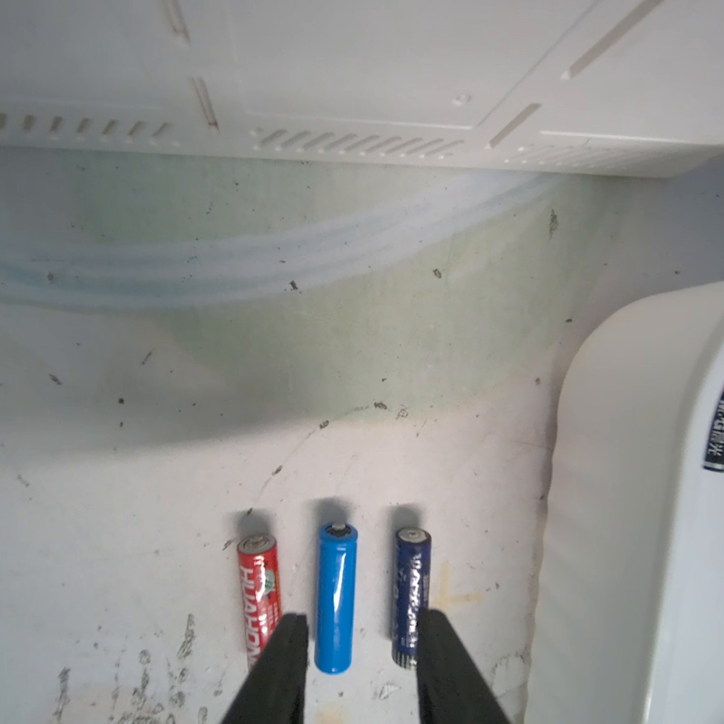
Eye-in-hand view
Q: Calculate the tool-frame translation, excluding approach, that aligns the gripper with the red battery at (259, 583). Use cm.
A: Left: 3.5 cm, then down: 3.0 cm
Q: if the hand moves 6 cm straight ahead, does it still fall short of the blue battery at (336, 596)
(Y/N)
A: N
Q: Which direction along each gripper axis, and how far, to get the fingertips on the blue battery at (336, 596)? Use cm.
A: Left: 0.9 cm, then down: 3.9 cm, then forward: 3.3 cm
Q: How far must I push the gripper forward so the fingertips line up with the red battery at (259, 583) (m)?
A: 0.031 m
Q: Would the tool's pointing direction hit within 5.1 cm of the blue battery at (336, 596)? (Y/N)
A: Y
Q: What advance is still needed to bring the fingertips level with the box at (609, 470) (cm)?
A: 3.4 cm
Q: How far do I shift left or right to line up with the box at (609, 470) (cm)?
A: Right: 7.3 cm
